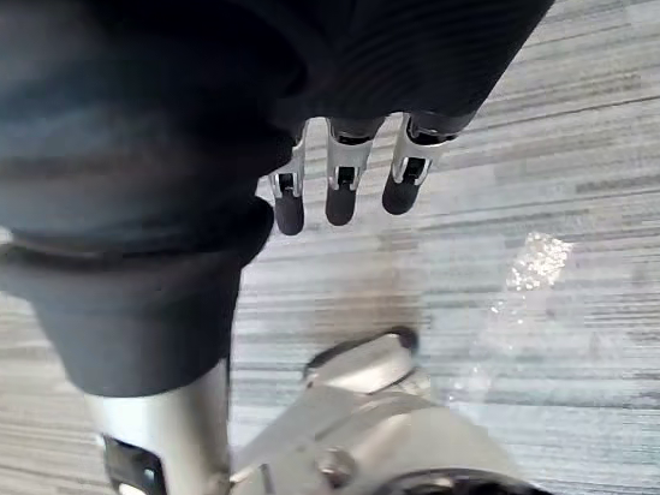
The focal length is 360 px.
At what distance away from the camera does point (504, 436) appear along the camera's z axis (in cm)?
52.6

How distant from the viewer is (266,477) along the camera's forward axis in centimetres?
14.3

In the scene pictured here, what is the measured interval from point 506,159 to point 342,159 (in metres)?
0.481

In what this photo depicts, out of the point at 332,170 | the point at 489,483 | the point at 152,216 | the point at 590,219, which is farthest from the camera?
the point at 590,219

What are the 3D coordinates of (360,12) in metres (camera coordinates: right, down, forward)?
(0.005, -0.039, 0.061)

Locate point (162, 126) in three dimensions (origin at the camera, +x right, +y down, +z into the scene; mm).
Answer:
(-22, -16, 46)

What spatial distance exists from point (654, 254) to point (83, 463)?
40.13 inches

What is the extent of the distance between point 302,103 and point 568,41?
0.679 meters

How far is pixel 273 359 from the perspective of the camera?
596 mm

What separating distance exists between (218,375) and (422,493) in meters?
0.101

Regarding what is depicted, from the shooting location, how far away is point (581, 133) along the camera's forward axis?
54.9cm

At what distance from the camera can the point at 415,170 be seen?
16.7cm

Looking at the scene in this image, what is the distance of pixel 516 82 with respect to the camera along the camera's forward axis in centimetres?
57.6

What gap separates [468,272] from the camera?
0.557 metres

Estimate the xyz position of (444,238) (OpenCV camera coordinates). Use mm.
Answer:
(174, -14, 567)

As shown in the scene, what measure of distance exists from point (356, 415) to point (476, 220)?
1.445 ft

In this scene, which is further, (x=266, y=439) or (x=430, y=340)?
(x=430, y=340)

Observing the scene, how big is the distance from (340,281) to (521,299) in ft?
0.860

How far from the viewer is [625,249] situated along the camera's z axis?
1.718 feet

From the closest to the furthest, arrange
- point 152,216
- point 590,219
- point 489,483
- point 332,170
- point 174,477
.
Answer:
1. point 152,216
2. point 174,477
3. point 489,483
4. point 332,170
5. point 590,219

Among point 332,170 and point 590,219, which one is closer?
point 332,170

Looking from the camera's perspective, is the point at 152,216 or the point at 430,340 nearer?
the point at 152,216

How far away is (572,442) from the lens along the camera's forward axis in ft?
1.678
